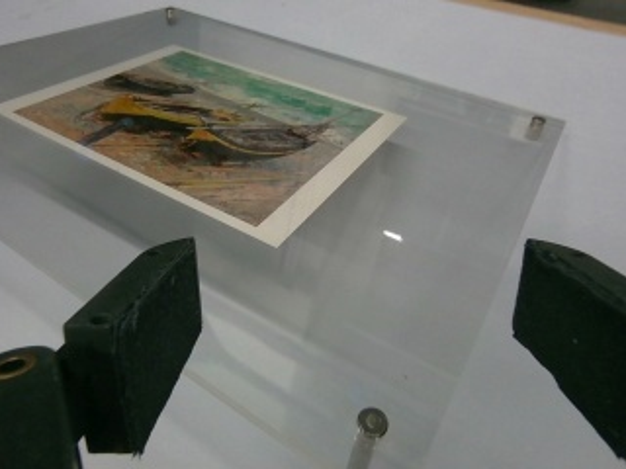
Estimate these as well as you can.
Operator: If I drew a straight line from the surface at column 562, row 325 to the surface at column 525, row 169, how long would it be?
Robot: Roughly 0.174 meters.
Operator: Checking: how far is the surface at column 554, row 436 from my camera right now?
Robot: The camera is 0.158 meters from the surface at column 554, row 436.
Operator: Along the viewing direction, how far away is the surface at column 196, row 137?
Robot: The surface at column 196, row 137 sits about 0.205 meters away.
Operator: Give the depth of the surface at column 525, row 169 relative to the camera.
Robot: 0.231 meters, roughly.
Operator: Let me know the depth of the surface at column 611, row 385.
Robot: About 0.069 meters.
